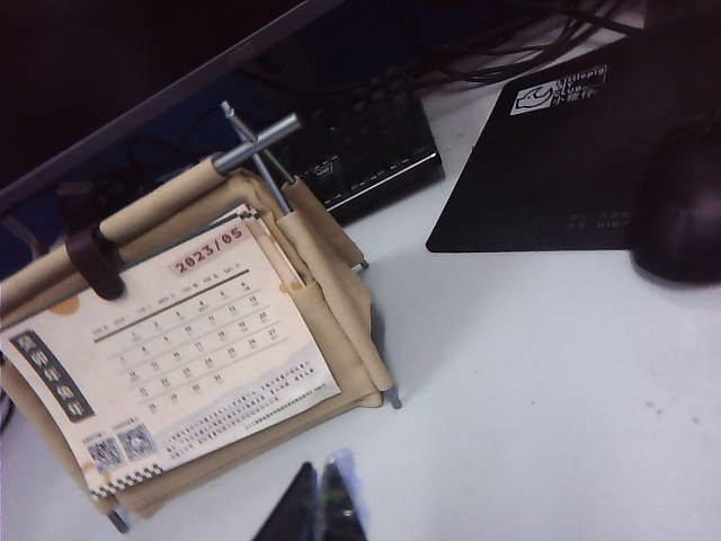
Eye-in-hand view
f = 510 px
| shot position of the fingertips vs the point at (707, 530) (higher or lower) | higher |
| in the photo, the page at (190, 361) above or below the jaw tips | above |
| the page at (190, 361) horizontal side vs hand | left |
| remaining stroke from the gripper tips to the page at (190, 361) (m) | 0.146 |
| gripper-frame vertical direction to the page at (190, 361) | down |
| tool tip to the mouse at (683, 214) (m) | 0.224 |
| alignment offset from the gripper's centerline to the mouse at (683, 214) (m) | 0.154 to the right / 0.023 down |
